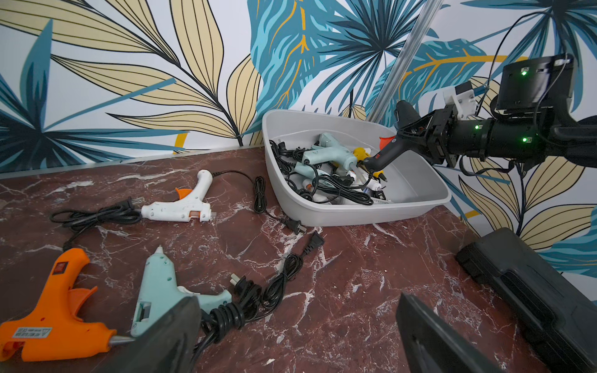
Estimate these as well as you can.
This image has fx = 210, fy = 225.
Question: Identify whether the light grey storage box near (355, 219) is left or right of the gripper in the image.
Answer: right

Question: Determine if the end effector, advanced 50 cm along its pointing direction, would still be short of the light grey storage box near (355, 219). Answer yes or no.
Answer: No

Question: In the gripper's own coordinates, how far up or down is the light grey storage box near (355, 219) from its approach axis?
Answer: Down: 17.2 cm

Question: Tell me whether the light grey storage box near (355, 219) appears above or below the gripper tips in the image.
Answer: Above

